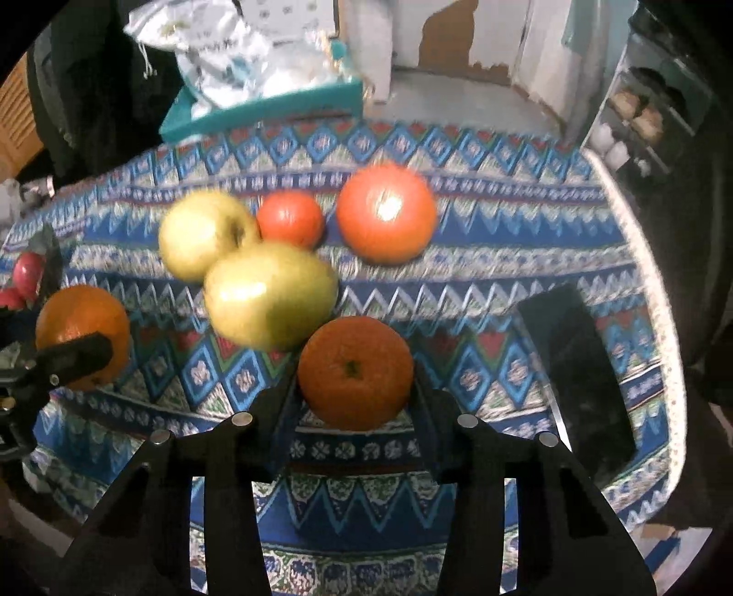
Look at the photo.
Let me check the distance from the spot at pixel <386, 197> to the spot at pixel <561, 196>. Use inches.
Answer:
~7.9 inches
Estimate how far from the lens the spot at pixel <386, 197> is. Use inches.
Answer:
Maybe 6.3 inches.
how far away is the spot at pixel <561, 196> from the camera in this shot
Use inches.
Answer:
Approximately 8.5 inches.
What is the Euclidean distance between the spot at pixel <459, 175> and the spot at pixel <385, 76>? Use inches.
Answer:
Somewhere around 36.7 inches.
Which would the camera see as farther away: the spot at pixel <366, 205> or the spot at pixel <459, 175>?
Answer:
The spot at pixel <459, 175> is deeper.
What's the as-the-crow-flies distance from the spot at pixel <335, 491> to the spot at pixel <175, 407>? Use inches.
Answer:
About 4.6 inches.
